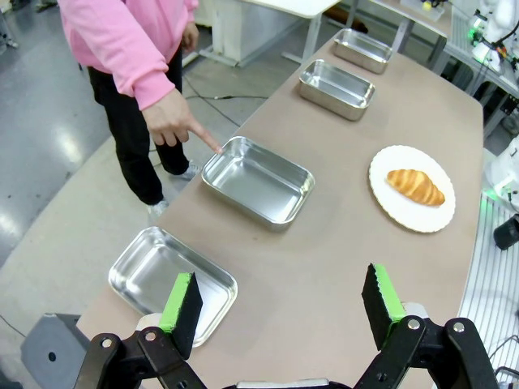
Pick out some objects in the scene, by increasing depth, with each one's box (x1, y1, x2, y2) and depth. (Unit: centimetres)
- rectangular metal tray: [109, 227, 238, 347], 46.2 cm
- white plate: [369, 145, 456, 233], 55.2 cm
- croissant bread: [387, 169, 445, 206], 55.6 cm
- rectangular metal tray: [202, 136, 315, 231], 56.8 cm
- black cylindrical object: [494, 214, 519, 250], 66.3 cm
- rectangular metal tray: [299, 59, 375, 121], 73.2 cm
- rectangular metal tray: [334, 28, 392, 74], 84.7 cm

